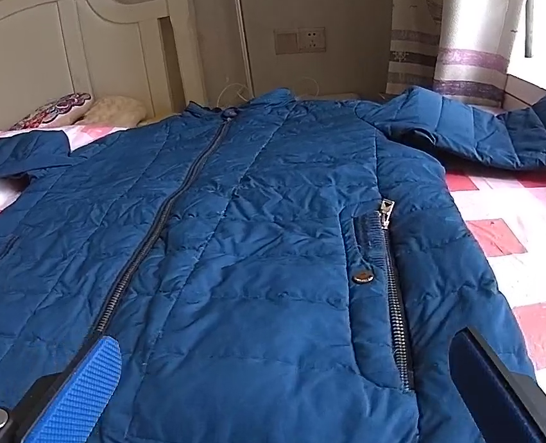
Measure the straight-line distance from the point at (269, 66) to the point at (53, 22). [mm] 857 mm
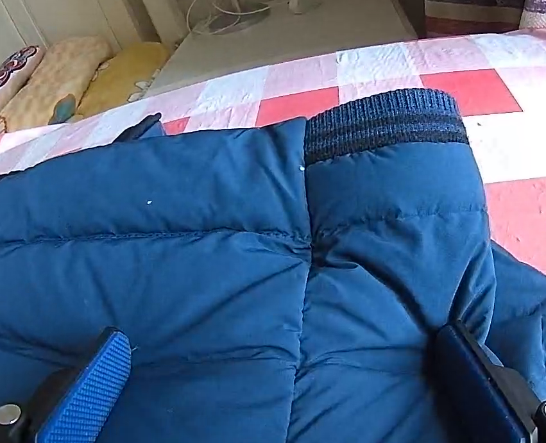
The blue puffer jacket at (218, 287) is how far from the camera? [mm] 116 mm
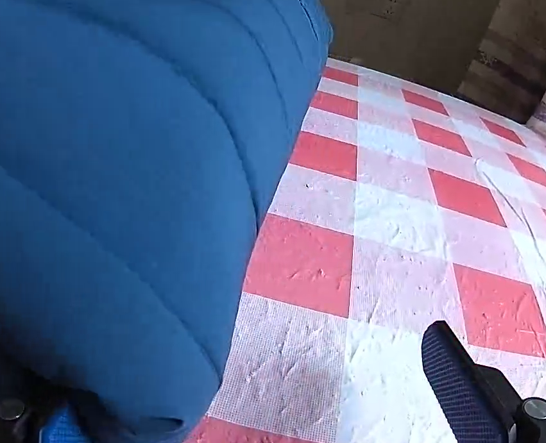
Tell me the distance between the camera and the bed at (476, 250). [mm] 214 mm
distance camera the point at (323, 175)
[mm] 247 mm
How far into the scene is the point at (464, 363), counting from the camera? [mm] 87 mm
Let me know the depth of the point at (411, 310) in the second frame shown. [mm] 104 mm
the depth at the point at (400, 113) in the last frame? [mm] 382 mm
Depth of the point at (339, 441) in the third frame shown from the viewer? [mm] 114 mm
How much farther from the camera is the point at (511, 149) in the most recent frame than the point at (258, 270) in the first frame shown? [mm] 133 mm
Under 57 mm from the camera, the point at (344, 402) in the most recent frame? no
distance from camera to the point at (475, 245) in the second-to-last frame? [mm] 105 mm
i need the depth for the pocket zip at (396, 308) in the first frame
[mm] 221 mm
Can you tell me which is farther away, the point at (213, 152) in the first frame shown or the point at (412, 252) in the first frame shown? the point at (213, 152) in the first frame shown
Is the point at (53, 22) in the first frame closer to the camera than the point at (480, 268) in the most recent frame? no
